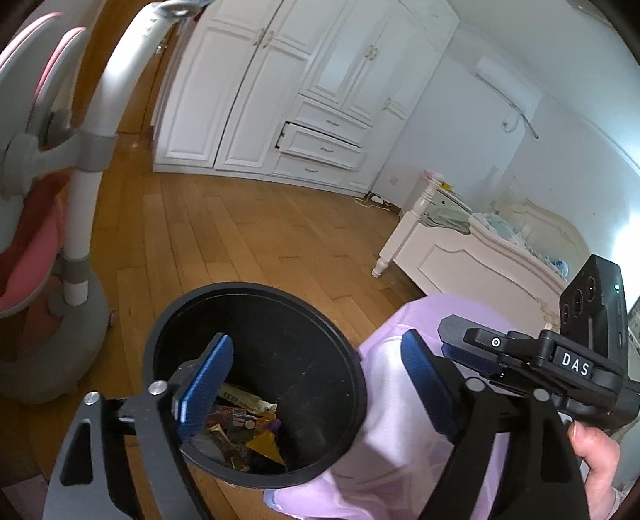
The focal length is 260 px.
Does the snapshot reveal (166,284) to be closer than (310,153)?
Yes

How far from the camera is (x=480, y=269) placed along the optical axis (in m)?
1.073

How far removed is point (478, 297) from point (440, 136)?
7.078ft

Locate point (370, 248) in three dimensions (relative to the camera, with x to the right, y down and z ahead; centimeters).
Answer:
(36.0, -8.3, 179.2)

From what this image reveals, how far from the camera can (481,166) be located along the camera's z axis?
8.196ft

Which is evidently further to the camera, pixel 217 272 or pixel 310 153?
pixel 310 153

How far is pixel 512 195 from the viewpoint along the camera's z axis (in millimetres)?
2400

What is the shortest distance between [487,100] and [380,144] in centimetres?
154.0

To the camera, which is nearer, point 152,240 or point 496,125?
point 152,240

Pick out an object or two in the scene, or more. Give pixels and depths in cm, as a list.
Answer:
- purple-clad leg (405, 448): 14.2 cm
- round black trash bin (255, 294): 36.7 cm
- white bed (479, 257): 106.9 cm

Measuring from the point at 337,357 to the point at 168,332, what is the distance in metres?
0.231

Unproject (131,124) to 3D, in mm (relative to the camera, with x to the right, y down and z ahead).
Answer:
(-1961, -1440, 1834)

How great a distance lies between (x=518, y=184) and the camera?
2.322 m

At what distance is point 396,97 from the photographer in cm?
208.0

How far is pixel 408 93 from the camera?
210.3cm

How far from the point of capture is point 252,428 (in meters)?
0.355

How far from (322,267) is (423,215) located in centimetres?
61.3

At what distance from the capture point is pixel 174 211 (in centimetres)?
116.2
